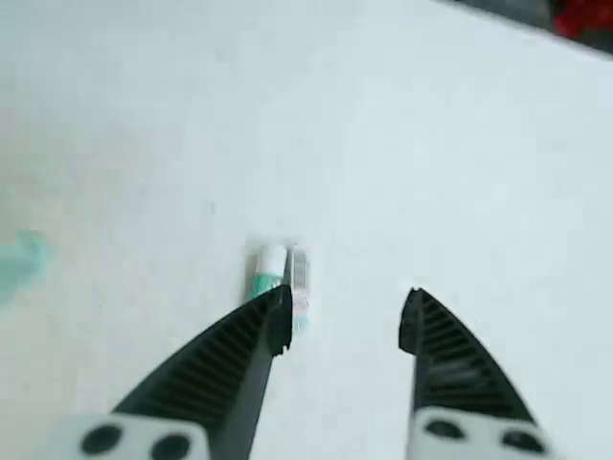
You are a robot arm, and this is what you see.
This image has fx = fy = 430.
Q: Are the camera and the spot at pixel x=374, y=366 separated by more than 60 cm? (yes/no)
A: no
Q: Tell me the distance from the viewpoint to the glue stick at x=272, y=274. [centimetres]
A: 31.7
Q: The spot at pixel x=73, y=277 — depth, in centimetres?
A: 29.0
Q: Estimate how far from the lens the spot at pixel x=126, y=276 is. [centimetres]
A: 30.0
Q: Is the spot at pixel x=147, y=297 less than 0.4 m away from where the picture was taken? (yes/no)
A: yes
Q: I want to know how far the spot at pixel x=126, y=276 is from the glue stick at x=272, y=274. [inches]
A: 3.9
